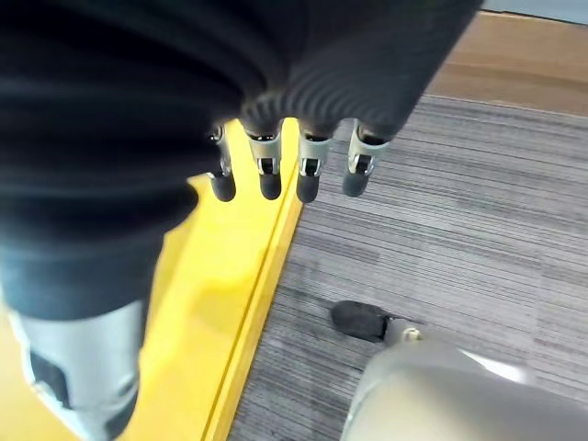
Prompt: So which is further, the surface at <586, 153> or the surface at <379, 84>? Reply in plain English.
Response: I'd go with the surface at <586, 153>.

Prompt: how far is it the surface at <451, 96> to the surface at <491, 261>
Answer in cm. Reply in plain English.
Response: That's roughly 38.8 cm.

Prompt: how far apart the surface at <492, 277> and the surface at <505, 343>
Answer in cm. Reply in plain English.
Response: roughly 11.5 cm

Prompt: Is it the case that the surface at <505, 343> is closer to the camera than the surface at <307, 44>? Reply YES or NO.
Response: NO

Prompt: In this picture, how far from the camera is the surface at <491, 261>? Answer in cm. Reply in plain English.
Response: The camera is 55.1 cm from the surface at <491, 261>.

